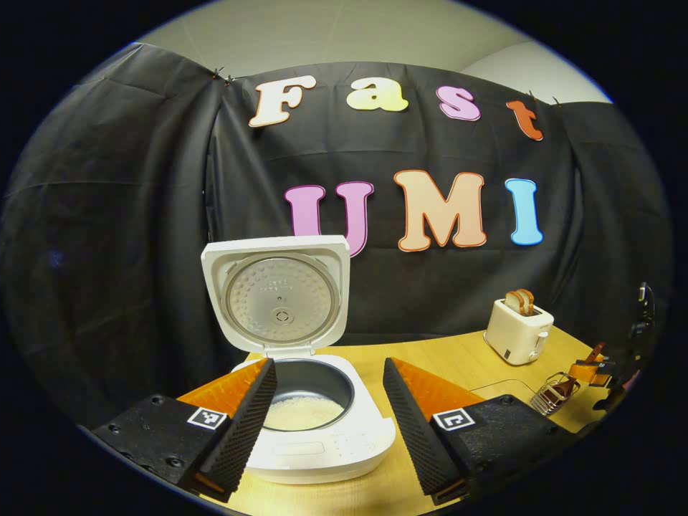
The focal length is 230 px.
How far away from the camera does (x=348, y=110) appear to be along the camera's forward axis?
701mm

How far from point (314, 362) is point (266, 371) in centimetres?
29.6

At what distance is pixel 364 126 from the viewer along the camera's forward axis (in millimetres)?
701

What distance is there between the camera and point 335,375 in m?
0.356

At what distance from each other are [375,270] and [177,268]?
25.85 inches

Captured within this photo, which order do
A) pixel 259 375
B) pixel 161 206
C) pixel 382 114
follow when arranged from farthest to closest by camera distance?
pixel 382 114, pixel 161 206, pixel 259 375

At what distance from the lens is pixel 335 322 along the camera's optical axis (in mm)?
398

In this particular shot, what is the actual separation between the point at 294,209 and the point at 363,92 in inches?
24.20

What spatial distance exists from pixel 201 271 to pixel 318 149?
634mm

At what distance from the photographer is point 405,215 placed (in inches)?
28.66

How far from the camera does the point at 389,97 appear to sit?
664mm

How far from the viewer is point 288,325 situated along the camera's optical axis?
0.381 metres

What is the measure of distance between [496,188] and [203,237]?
3.472ft

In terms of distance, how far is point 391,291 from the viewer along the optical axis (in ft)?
2.569

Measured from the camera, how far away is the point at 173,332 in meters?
0.539

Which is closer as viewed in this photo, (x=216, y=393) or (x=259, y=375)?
(x=216, y=393)

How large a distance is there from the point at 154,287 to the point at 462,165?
1084mm

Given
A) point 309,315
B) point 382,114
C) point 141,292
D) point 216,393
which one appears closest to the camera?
point 216,393

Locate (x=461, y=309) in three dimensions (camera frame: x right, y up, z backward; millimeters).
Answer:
(448, -220, -766)

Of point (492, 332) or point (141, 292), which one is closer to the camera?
point (141, 292)

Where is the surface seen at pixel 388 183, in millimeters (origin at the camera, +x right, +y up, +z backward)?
(148, 282, -715)

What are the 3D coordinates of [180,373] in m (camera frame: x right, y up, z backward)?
(-0.536, -0.435, -0.524)

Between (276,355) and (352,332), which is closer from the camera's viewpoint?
(276,355)
